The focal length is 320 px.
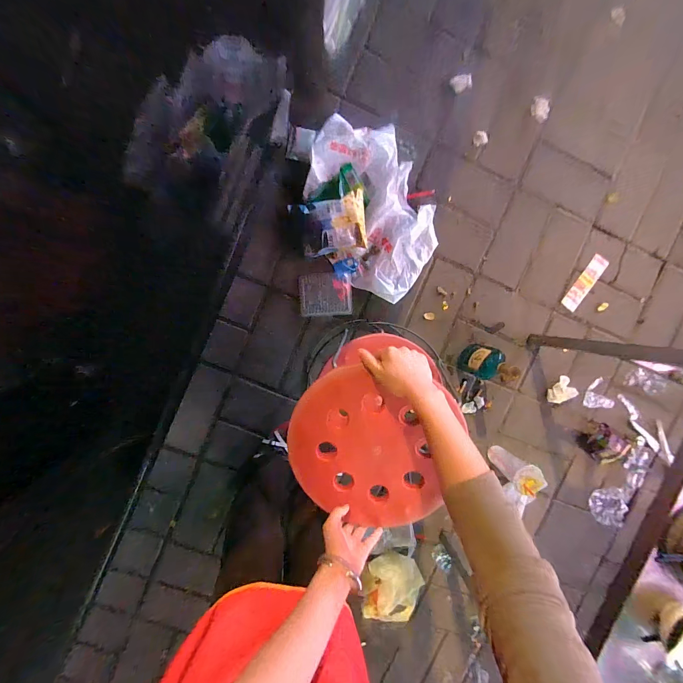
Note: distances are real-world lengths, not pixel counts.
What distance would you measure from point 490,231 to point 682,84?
52.7cm

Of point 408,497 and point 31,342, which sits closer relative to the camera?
point 31,342

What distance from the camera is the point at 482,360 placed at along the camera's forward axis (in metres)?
0.79

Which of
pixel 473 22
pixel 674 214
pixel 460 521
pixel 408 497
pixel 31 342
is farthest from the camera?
pixel 674 214

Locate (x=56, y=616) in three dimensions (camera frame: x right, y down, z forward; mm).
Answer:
(-494, 477, 552)

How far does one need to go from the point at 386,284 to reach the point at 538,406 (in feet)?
1.86

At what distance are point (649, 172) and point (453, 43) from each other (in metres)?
0.61

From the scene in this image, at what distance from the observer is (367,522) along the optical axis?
20.64 inches

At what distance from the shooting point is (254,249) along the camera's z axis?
0.80m

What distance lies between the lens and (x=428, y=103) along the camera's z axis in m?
0.78

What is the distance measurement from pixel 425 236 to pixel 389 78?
384 mm

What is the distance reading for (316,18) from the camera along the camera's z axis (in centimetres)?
50.6

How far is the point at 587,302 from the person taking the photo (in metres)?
0.92

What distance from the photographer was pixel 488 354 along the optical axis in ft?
2.59

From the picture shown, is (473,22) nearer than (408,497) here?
No

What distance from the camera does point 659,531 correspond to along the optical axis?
472 millimetres

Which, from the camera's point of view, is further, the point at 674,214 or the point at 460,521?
the point at 674,214

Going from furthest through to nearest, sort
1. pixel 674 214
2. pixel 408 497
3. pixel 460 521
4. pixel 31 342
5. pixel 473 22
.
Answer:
pixel 674 214, pixel 473 22, pixel 408 497, pixel 31 342, pixel 460 521

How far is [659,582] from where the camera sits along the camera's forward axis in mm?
472

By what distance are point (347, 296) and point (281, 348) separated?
223mm

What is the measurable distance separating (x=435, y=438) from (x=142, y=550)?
2.683ft

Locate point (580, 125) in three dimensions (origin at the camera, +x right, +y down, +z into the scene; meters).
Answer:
(0.639, -0.577, 0.850)

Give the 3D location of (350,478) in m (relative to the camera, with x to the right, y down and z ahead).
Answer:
(0.015, 0.224, 0.518)
